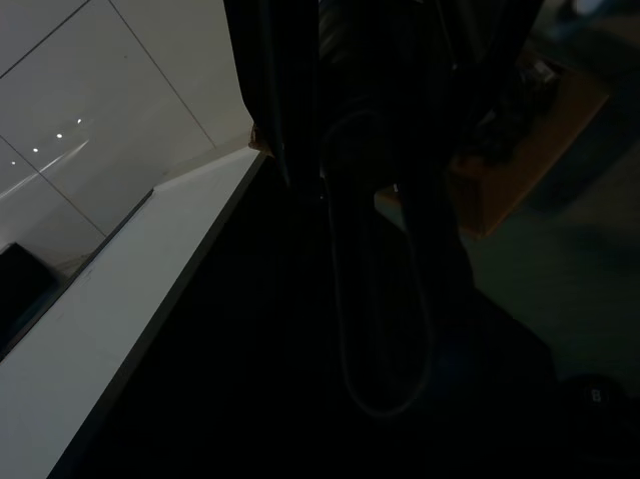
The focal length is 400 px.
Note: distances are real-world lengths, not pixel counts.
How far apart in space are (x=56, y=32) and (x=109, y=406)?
74.9 centimetres

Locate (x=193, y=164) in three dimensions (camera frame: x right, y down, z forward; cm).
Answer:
(-27.5, -16.3, 86.1)

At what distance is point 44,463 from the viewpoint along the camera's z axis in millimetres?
330

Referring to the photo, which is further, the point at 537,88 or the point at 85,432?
the point at 537,88

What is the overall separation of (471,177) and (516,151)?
0.098 m

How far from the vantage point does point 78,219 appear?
100.1 centimetres

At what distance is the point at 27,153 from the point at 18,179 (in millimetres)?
94

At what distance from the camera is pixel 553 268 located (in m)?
0.844

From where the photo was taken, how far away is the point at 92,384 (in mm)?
393

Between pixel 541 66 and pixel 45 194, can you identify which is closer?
pixel 541 66

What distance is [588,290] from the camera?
2.801 ft

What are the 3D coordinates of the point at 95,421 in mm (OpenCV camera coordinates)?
(-199, 162, 345)

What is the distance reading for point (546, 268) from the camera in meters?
0.846

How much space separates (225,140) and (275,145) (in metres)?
0.796

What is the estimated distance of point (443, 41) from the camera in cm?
7.2

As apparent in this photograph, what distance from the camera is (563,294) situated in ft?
2.849

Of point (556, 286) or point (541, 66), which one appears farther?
point (556, 286)
